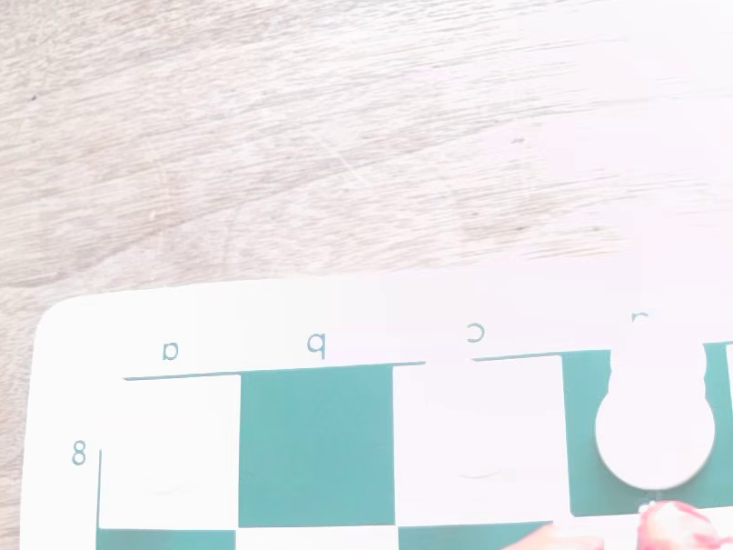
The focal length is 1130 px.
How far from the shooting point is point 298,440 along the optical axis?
255mm

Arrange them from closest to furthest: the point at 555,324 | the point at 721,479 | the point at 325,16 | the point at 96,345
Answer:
the point at 721,479, the point at 555,324, the point at 96,345, the point at 325,16

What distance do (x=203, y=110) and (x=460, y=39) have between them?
0.071 meters

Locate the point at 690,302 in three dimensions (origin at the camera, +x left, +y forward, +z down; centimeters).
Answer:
(-7.3, 24.6, 0.6)

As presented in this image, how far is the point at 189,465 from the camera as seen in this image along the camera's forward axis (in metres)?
0.259

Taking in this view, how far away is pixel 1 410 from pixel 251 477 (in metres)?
0.076

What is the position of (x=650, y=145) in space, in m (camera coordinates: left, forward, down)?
(-0.068, 0.264, -0.032)

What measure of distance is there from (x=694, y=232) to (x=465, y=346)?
59 mm

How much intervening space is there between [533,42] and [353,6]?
52 mm

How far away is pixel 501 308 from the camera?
0.838 feet

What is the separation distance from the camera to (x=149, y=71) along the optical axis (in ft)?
1.014

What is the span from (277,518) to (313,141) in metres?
0.097

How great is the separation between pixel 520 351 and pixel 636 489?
0.135 feet

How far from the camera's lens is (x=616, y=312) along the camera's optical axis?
24.9 cm

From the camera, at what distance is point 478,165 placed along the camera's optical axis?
0.272 m

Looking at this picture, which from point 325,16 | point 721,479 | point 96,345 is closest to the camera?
point 721,479

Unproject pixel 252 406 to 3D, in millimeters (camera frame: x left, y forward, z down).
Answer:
(27, 261, 31)

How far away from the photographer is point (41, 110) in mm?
314

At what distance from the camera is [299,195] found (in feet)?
0.921

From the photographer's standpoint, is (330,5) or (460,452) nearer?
(460,452)

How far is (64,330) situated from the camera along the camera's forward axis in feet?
0.924

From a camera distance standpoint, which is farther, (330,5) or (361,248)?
(330,5)
